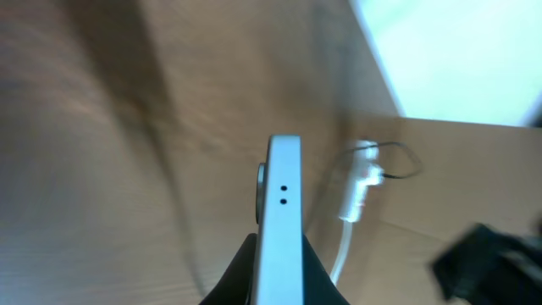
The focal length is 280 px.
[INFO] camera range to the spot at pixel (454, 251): 23.1cm
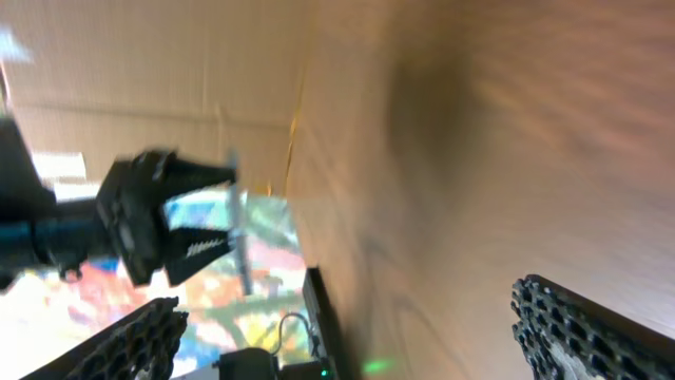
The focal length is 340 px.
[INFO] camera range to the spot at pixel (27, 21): 62.7cm
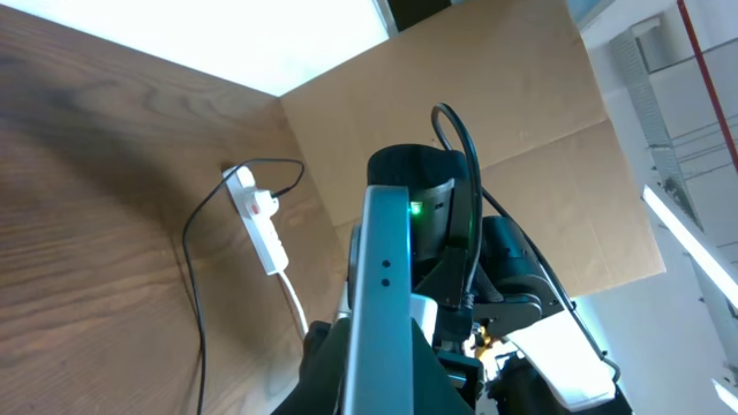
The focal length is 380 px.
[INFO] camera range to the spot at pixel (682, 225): 296.8cm
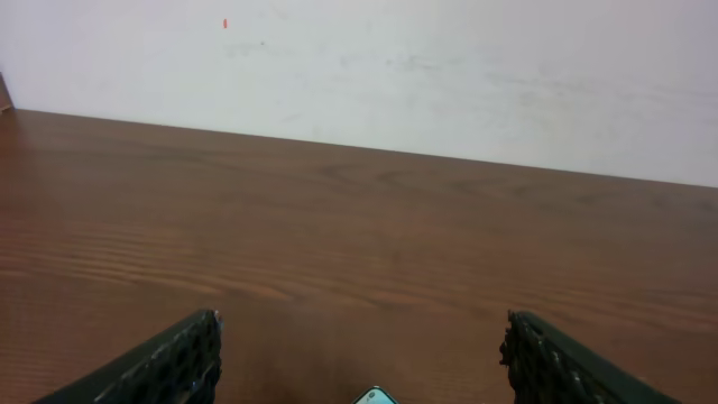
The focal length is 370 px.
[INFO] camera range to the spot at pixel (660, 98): 59.0cm
